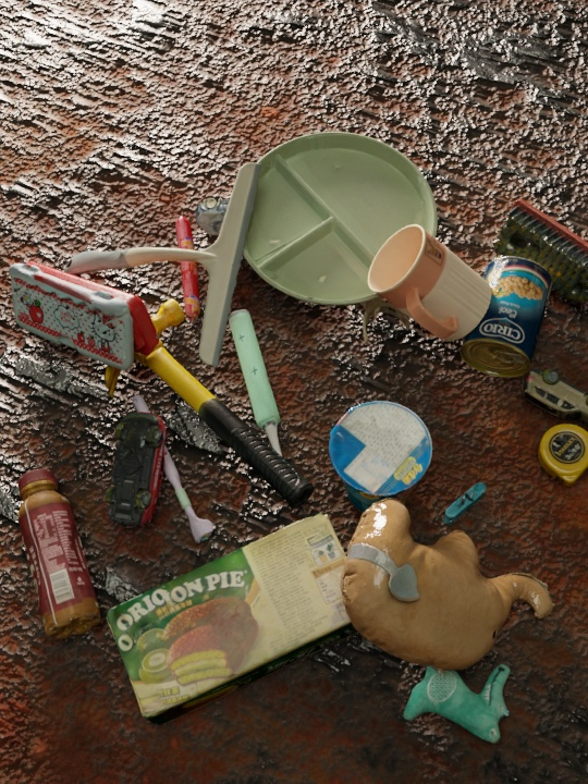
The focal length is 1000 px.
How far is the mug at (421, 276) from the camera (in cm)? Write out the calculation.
Endpoints: (380, 246), (476, 326)
Physical size ≈ 13.0 cm
Apparent size = √((476 − 380)² + (326 − 246)²) = 125 px
Distance from the camera = focal length × physical size / apparent size = 1000 × 13.0 / 125 = 104.0 cm
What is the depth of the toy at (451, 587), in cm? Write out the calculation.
Endpoints: (359, 519), (549, 615)
Physical size ≈ 20.0 cm
Apparent size = √((549 − 359)² + (615 − 519)²) = 213 px
Distance from the camera = focal length × physical size / apparent size = 1000 × 20.0 / 213 = 93.9 cm
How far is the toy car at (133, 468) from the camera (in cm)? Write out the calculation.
Endpoints: (144, 412), (130, 526)
Physical size ≈ 12.1 cm
Apparent size = √((144 − 130)² + (526 − 412)²) = 115 px
Distance from the camera = focal length × physical size / apparent size = 1000 × 12.1 / 115 = 105.2 cm
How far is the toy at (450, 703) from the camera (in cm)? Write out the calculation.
Endpoints: (402, 711), (508, 711)
Physical size ≈ 9.9 cm
Apparent size = 508 − 402 = 106 px
Distance from the camera = focal length × physical size / apparent size = 1000 × 9.9 / 106 = 93.4 cm
